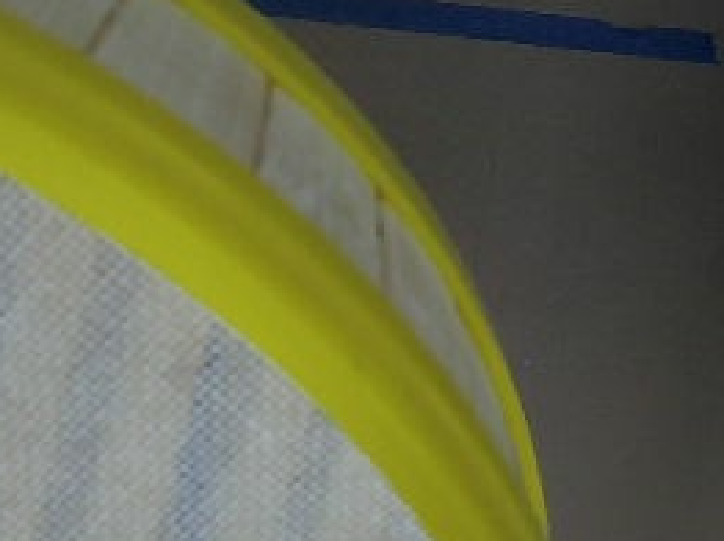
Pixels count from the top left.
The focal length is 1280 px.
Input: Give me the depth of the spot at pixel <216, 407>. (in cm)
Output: Around 16.8 centimeters.
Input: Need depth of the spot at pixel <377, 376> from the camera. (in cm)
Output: Around 12.1 centimeters.
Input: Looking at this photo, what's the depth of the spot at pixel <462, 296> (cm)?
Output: Around 16.3 centimeters.
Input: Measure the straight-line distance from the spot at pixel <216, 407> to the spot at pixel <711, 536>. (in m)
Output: Around 0.325 meters.
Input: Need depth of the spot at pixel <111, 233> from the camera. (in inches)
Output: Around 4.5 inches.
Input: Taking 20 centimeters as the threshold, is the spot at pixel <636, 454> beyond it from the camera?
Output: Yes.
